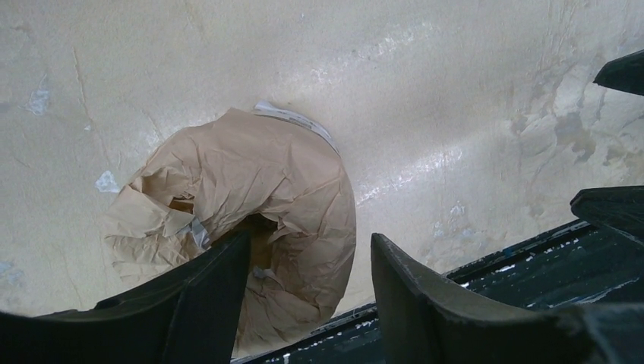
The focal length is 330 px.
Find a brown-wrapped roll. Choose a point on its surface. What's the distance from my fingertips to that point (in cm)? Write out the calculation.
Where the fingertips would meet: pixel (309, 237), depth ≈ 14.8 cm
Brown-wrapped roll: pixel (259, 182), depth ≈ 12.3 cm
Ahead = object depth − fingertip depth = 12.3 − 14.8 = -2.5 cm
Right of the fingertips ≈ -1.8 cm
Down from the fingertips ≈ -2.5 cm
Straight-line distance = √(ahead² + right² + down²) = √((-2.5)² + (-1.8)² + (-2.5)²) = 4.0 cm
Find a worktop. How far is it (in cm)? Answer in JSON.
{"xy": [456, 98], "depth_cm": 25.9}
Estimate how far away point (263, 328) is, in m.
0.141
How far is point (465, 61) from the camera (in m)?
0.253
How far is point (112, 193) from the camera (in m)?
0.247
